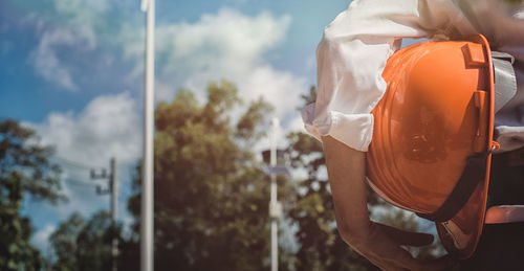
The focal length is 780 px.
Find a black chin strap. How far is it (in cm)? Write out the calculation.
Position in the image: (461, 188)
Endpoints: (436, 221), (489, 152)
Size in pixels = sqrt((489 - 436)^2 + (221 - 152)^2) = 87 px
Physical size: about 11.1 cm
Distance from the camera = focal length * physical size / size in pixels = 780 * 11.1 / 87 = 99.5 cm
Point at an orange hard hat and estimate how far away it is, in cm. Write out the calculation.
Position in the image: (436, 137)
Endpoints: (436, 43), (451, 252)
Size in pixels = sqrt((451 - 436)^2 + (252 - 43)^2) = 210 px
Physical size: about 27.4 cm
Distance from the camera = focal length * physical size / size in pixels = 780 * 27.4 / 210 = 101.8 cm
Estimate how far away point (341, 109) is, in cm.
101.0
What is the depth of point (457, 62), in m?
1.029
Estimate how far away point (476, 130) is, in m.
0.994
